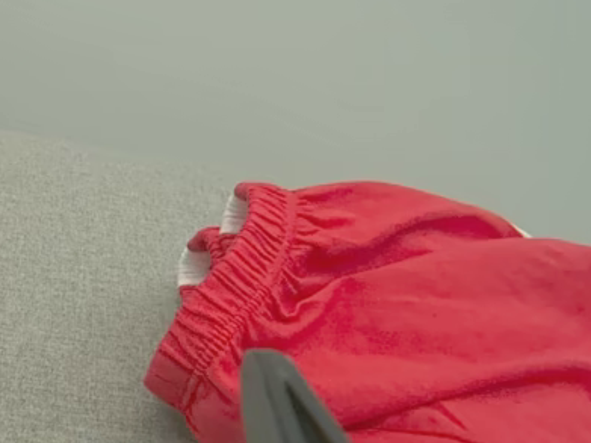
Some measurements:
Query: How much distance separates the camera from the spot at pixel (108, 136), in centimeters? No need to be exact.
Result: 77
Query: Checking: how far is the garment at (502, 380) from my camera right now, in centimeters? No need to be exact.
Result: 24
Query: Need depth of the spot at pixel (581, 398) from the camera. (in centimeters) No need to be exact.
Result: 25
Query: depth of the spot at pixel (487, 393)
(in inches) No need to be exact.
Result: 9
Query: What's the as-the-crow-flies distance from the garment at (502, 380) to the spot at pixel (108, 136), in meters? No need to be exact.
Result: 0.60
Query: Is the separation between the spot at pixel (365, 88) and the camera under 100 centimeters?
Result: yes
